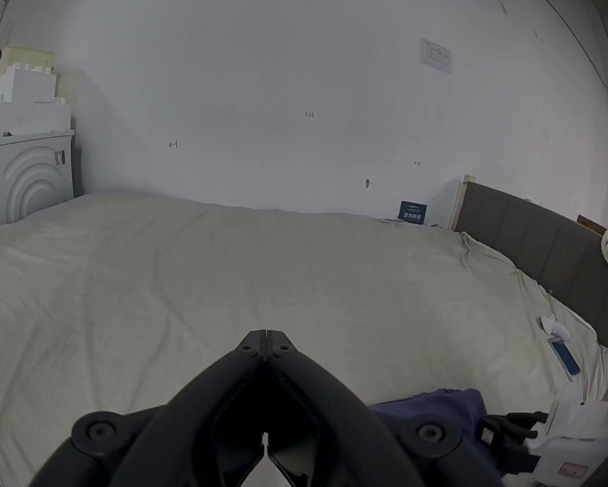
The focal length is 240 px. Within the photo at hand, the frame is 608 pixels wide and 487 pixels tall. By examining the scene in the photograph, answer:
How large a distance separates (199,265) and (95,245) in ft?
1.02

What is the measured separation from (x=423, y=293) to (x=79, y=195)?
174.2 cm

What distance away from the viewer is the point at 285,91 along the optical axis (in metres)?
0.96

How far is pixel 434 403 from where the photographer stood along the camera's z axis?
0.28 m

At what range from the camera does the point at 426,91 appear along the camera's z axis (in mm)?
1020

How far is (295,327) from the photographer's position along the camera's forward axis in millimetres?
414

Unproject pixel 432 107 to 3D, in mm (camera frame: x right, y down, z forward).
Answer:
(725, -709, 1059)

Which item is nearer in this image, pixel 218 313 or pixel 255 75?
pixel 218 313

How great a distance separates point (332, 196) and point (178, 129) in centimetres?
83.3

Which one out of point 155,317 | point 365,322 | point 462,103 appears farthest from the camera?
point 462,103

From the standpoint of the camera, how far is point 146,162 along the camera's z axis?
39.23 inches

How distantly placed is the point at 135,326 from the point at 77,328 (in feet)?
0.35

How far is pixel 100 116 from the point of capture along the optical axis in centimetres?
84.5

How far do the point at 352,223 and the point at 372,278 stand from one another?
0.46m

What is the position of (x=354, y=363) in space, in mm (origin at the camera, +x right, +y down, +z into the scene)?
(86, 194, 360)

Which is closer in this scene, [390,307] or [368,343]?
[368,343]

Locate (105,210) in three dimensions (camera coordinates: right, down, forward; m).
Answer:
(-0.749, -0.117, 0.698)

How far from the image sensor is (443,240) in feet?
3.33

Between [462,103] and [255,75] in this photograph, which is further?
[462,103]

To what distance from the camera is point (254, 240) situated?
0.72 m

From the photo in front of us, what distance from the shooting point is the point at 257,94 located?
0.95 meters

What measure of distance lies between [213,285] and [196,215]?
47.9cm

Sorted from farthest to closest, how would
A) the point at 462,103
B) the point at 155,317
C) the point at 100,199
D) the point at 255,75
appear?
1. the point at 462,103
2. the point at 255,75
3. the point at 100,199
4. the point at 155,317
